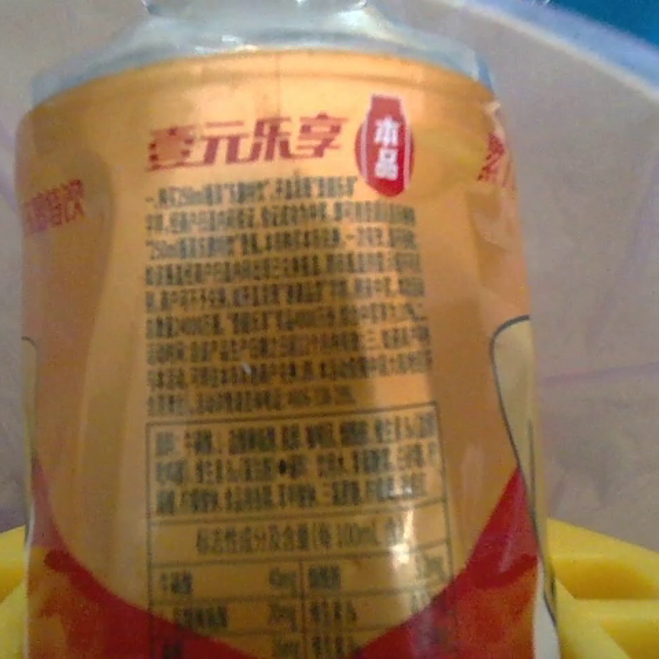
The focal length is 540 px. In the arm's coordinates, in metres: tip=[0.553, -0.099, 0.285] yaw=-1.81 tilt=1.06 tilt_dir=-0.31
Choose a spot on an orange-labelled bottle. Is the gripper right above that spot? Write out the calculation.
Orange-labelled bottle: at (276, 357)
Where the gripper would land: (298, 529)
Gap right in the picture ≈ -0.008 m
Gap up in the picture ≈ 0.004 m
Picture right, in the arm's axes = (cos(yaw), sin(yaw)) = (cos(-1.81), sin(-1.81)) = (-0.237, -0.972)
Picture up, in the arm's axes = (-sin(yaw), cos(yaw)) = (0.972, -0.237)
Move = gap right × picture right + gap up × picture up = -0.008 × (-0.237, -0.972) + 0.004 × (0.972, -0.237) = (0.006, 0.007) m
Target = tip + move = (0.553, -0.099) + (0.006, 0.007) = (0.559, -0.092) m
Length of the move = √(0.006² + 0.007²) = 0.009 m
Lined up (within 0.02 m)? 0.009 < 0.02, so yes
